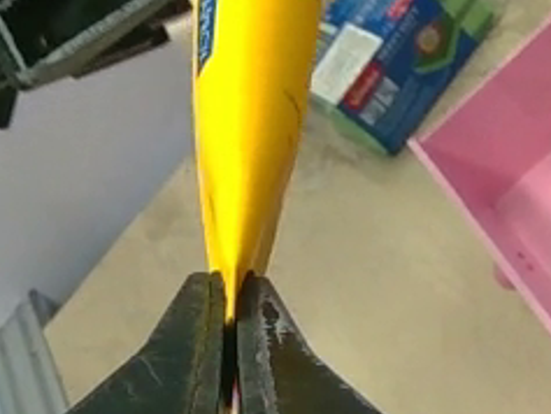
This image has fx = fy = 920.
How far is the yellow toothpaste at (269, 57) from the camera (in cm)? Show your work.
Real size ~ 2.1 cm
Edges: (197, 51), (313, 61)
Apparent size = sqrt((313 - 197)**2 + (61 - 51)**2) = 116 px
Distance = focal length * real size / apparent size = 920 * 2.1 / 116 = 16.7 cm
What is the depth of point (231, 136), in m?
0.154
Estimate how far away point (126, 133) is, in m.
0.785
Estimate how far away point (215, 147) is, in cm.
15.4
